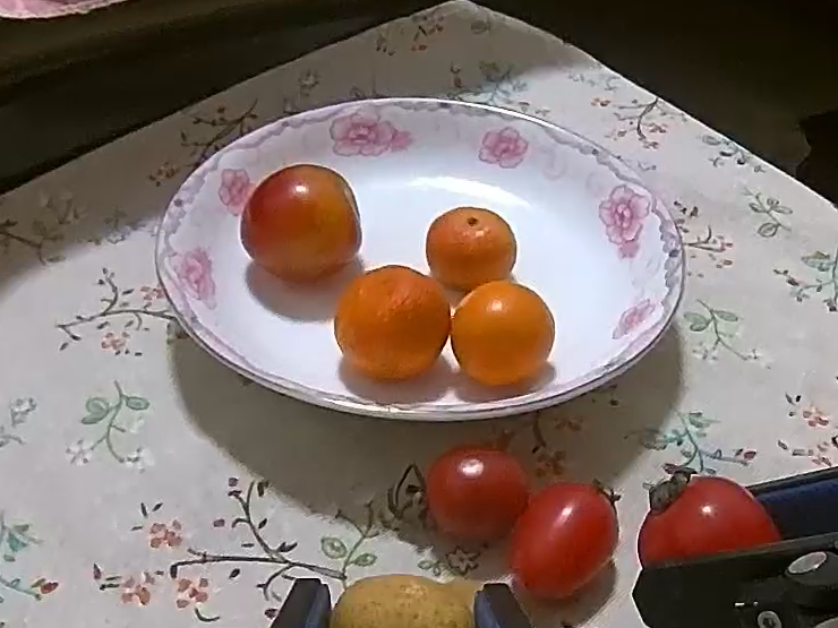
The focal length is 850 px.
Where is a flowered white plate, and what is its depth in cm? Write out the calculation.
Location: (595, 238)
Edge pixels: (157, 259), (682, 259)
Apparent size = 682 - 157 = 525 px
Real size ≈ 17.9 cm
Depth = focal length × real size / apparent size = 850 × 17.9 / 525 = 29.0 cm
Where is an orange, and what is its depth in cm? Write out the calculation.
Location: (394, 310)
Edge pixels: (334, 323), (449, 323)
Apparent size = 449 - 334 = 115 px
Real size ≈ 3.5 cm
Depth = focal length × real size / apparent size = 850 × 3.5 / 115 = 25.9 cm
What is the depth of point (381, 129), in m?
0.347
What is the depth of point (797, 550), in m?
0.136
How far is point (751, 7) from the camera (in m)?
0.550
